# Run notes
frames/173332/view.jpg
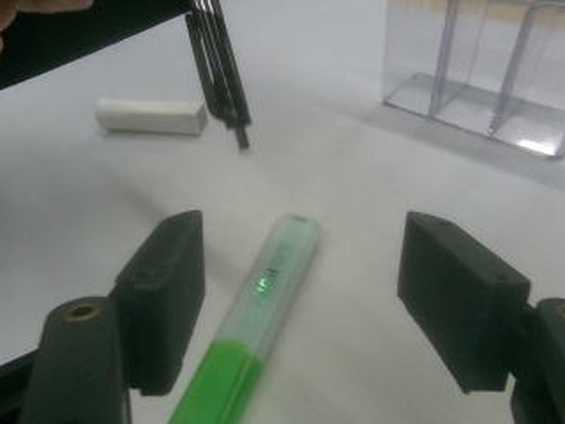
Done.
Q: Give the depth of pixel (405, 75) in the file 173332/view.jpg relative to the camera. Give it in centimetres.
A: 27 cm, roughly.
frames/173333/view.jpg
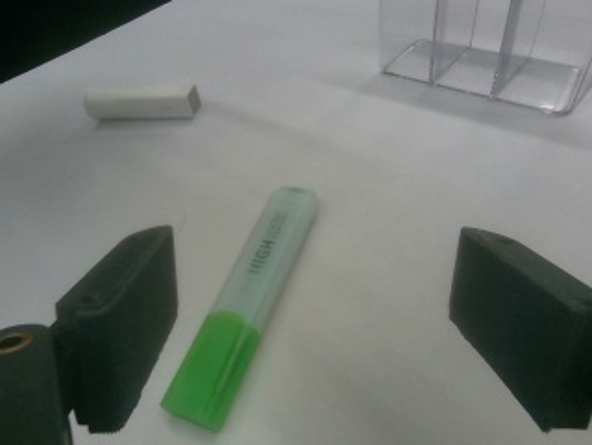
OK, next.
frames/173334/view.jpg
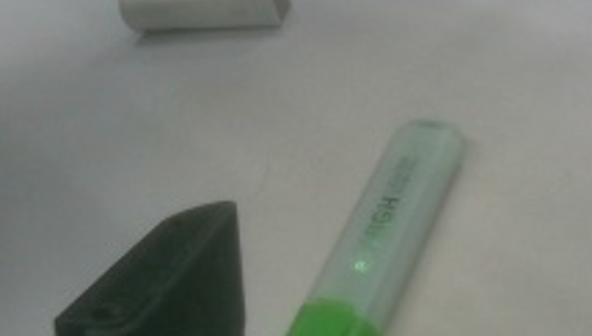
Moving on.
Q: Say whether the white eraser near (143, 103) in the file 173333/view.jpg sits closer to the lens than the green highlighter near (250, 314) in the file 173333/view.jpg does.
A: nope
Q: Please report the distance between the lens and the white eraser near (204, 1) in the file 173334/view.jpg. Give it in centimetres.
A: Roughly 32 cm from the viewpoint.
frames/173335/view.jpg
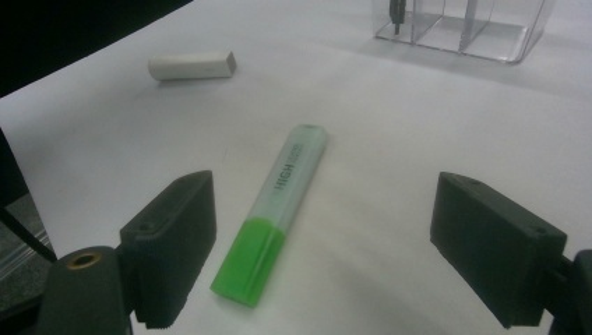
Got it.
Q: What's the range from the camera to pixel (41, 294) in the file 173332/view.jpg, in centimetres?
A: It's 21 cm away.
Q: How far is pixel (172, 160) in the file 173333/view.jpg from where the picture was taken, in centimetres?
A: The depth is 27 cm.
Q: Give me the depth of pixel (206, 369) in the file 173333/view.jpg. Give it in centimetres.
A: Maybe 15 cm.
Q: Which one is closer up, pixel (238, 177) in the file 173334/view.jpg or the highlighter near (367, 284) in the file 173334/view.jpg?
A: The highlighter near (367, 284) in the file 173334/view.jpg is in front.
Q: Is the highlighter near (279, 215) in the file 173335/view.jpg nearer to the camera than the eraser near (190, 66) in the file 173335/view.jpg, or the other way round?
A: The highlighter is in front.
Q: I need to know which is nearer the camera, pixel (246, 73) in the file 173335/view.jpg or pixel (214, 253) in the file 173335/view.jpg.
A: That would be pixel (214, 253) in the file 173335/view.jpg.
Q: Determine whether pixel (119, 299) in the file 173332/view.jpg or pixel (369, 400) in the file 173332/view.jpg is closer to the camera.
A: Pixel (119, 299) in the file 173332/view.jpg, I think.
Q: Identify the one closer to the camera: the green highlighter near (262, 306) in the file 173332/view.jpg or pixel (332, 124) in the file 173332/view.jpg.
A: Pretty sure it's the green highlighter near (262, 306) in the file 173332/view.jpg.
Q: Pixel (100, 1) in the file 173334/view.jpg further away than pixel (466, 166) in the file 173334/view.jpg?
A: yep
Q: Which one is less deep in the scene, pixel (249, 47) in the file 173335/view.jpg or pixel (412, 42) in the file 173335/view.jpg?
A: Looks like pixel (412, 42) in the file 173335/view.jpg.
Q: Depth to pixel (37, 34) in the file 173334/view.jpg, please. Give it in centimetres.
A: The depth is 39 cm.
